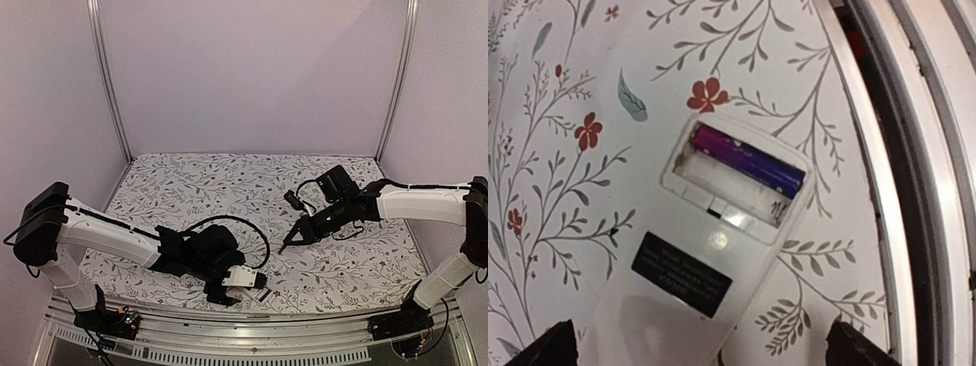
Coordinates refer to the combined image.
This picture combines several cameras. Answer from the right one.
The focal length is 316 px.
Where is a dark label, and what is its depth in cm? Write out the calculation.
Position in the image: (680, 273)
Endpoints: (637, 251), (722, 299)
Size in the image = sqrt((722 - 637)^2 + (299 - 251)^2) = 98 px
True size: about 3.7 cm
Depth = focal length * true size / size in the image = 316 * 3.7 / 98 = 11.9 cm
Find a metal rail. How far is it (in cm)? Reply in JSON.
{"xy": [926, 196], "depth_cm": 10.5}
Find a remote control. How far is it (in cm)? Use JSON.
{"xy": [713, 234], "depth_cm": 11.0}
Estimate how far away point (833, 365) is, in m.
0.085
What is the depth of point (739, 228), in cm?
10.9
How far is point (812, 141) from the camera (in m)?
0.118
